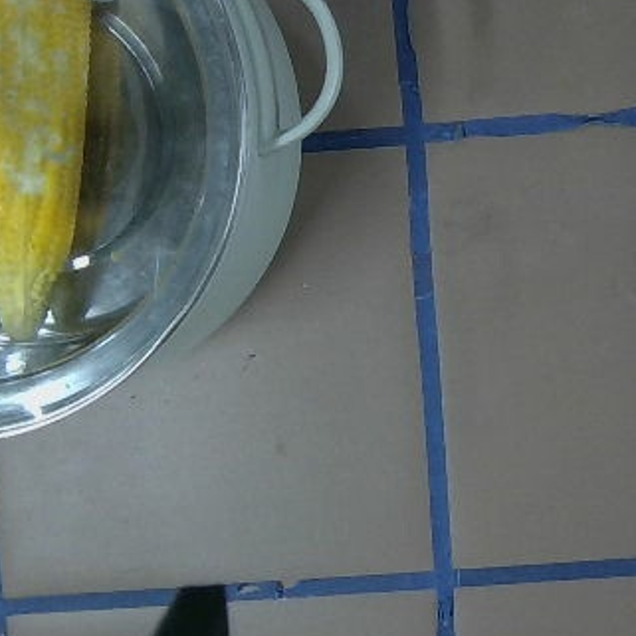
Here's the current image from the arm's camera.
Give me the fingertip distance to the corn @ (26,10). Use meters. A rough figure will do.
0.32
Horizontal alignment with the lid @ (22,88) requires moving which way, left or right?
left
gripper cam: up or down to line up with the lid @ (22,88)?
up
